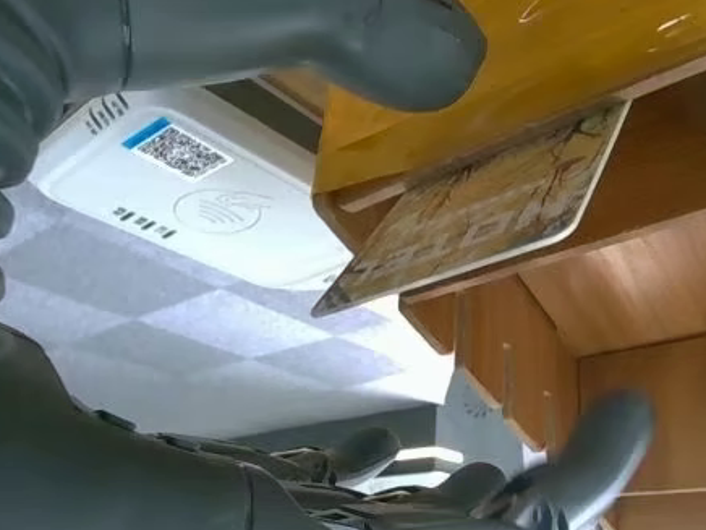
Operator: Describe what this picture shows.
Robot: Dark grey robotic fingers frame a view of a white device with a QR code and a contactless-style symbol, a patterned card by a slotted wooden structure, and a yellow sheet-like item.
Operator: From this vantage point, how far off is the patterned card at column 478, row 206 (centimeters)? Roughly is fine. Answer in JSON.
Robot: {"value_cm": 12}
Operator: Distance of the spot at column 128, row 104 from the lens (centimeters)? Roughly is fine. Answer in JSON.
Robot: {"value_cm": 21}
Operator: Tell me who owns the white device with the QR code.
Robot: Can't tell from the photo
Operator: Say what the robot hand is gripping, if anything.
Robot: Nothing appears to be gripped
